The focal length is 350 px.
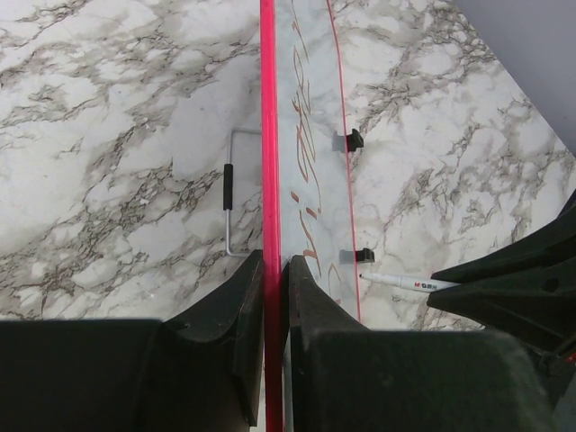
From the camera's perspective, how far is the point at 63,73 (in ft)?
1.21

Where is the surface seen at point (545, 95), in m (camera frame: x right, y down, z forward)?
(0.466, -0.227, 0.636)

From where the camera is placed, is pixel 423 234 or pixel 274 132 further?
pixel 423 234

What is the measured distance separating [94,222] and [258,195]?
0.17m

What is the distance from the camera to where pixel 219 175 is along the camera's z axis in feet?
1.31

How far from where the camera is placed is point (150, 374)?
3.9cm

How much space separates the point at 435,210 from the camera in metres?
0.50

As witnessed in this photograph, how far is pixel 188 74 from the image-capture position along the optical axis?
417 mm

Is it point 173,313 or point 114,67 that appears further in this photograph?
point 114,67

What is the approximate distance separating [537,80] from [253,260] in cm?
73.4

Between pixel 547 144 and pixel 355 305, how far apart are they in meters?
0.51

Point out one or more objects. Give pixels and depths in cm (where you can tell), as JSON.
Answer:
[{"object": "wire stand", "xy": [229, 202]}, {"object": "marker", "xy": [405, 283], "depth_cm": 25.2}]

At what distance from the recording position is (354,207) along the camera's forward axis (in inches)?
17.78

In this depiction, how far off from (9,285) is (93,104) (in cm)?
19.5

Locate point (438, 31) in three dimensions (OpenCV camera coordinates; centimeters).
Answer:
(25.4, -32.4, 59.7)

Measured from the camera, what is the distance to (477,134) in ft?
1.85

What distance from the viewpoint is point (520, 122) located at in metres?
0.61

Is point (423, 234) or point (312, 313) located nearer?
point (312, 313)
